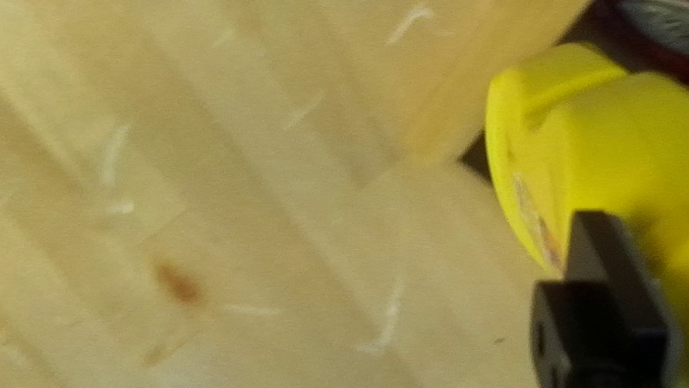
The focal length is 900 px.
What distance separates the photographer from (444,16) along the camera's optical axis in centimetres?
35.0

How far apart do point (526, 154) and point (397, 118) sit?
146 mm

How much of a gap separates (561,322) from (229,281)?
23.5cm

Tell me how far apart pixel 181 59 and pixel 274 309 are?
105 millimetres

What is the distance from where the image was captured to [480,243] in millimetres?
368

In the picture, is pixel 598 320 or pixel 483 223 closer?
pixel 598 320

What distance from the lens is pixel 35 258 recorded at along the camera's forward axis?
35.4cm

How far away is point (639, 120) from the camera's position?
0.592ft

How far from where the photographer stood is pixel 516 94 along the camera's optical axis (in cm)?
22.4

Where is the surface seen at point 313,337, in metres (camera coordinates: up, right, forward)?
(-0.060, -0.012, 0.369)

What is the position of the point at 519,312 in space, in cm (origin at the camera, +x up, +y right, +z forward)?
(-5.0, 7.4, 37.5)

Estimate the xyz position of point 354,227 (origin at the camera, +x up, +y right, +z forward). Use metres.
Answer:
(-0.014, 0.005, 0.362)

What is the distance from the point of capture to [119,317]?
0.361m

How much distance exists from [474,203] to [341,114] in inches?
2.56

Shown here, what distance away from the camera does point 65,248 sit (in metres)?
0.354

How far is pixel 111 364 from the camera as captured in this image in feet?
1.194

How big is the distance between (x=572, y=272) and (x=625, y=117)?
40mm

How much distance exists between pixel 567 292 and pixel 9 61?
25.7 centimetres

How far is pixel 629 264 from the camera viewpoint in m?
0.149
